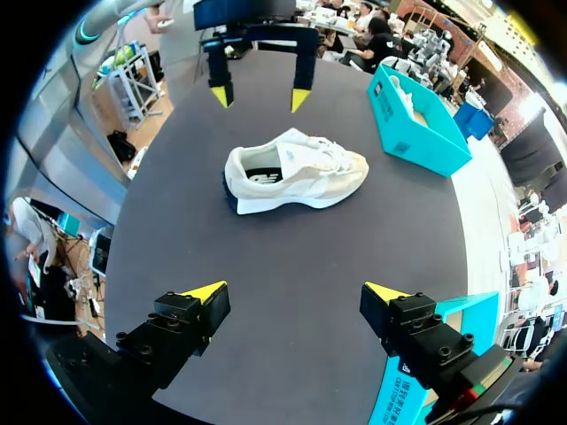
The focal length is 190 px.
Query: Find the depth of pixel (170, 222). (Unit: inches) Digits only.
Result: 12.3
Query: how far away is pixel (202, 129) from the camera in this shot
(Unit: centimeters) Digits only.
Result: 39.9
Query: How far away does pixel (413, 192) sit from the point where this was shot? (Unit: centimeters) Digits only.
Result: 43.4
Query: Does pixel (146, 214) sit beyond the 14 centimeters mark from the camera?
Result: yes
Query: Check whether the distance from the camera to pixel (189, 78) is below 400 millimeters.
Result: no
